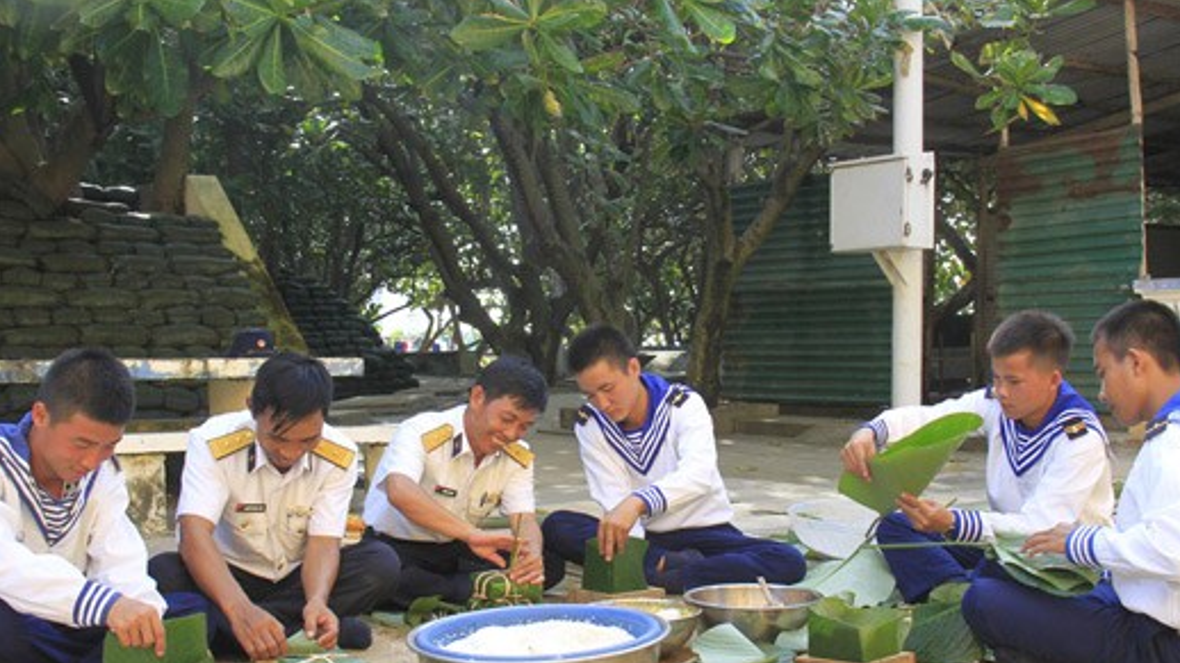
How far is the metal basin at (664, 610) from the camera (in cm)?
349.6
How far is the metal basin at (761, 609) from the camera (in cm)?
360.0
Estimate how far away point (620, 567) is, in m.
4.137
